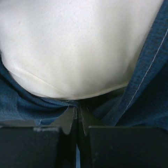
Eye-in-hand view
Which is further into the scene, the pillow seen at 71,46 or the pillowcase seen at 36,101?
the pillowcase
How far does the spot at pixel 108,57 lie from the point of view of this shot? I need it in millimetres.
I'd say 105 millimetres.
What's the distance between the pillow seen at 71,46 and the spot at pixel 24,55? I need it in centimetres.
I get 3.8 centimetres.
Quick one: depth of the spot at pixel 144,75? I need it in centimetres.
About 9.7 centimetres from the camera.
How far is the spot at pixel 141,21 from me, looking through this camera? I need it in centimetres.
The camera is 9.5 centimetres from the spot at pixel 141,21.
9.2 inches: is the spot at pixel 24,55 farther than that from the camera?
no
